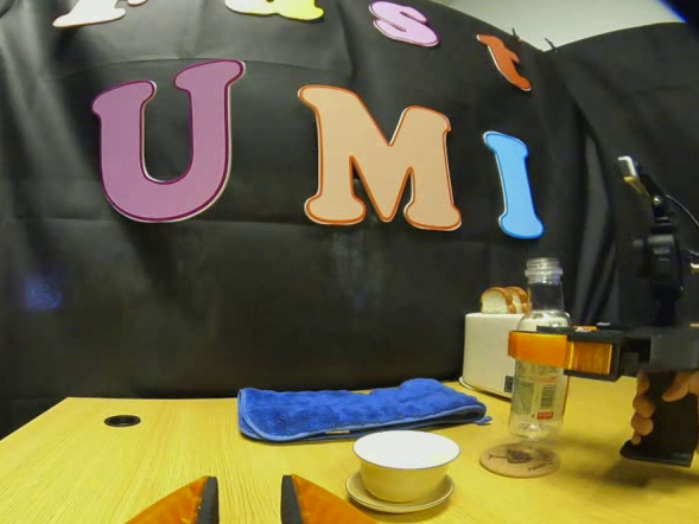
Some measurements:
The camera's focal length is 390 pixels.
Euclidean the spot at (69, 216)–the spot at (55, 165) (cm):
11
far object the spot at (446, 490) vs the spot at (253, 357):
spot at (253, 357)
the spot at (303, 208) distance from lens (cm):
62
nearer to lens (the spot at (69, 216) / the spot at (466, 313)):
spot at (69, 216)
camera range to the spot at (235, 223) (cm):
59
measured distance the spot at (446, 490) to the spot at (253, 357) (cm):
44
